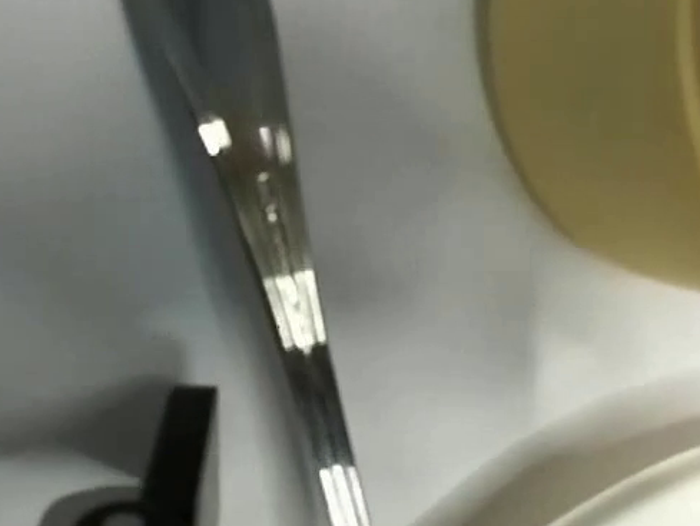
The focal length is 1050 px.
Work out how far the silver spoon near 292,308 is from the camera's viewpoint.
16.8 cm
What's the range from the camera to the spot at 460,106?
17.9 cm
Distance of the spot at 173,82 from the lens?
15.7 cm
